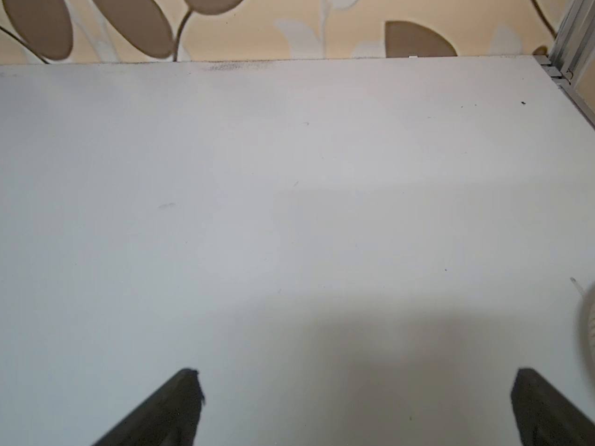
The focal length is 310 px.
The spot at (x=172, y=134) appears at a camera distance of 32.8 centimeters.
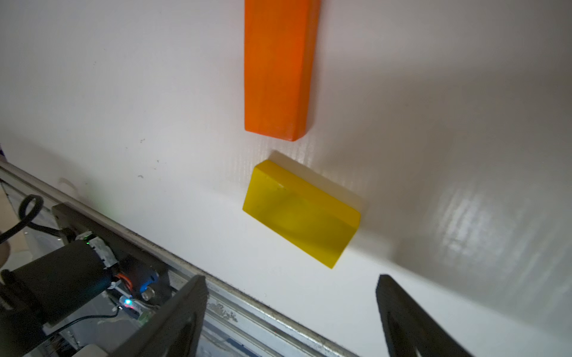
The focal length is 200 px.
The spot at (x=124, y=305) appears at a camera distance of 26.2 centimeters.
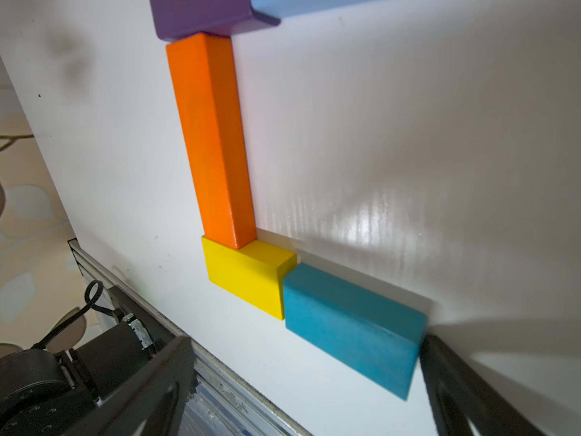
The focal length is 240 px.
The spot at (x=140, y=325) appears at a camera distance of 31.1 centimeters.
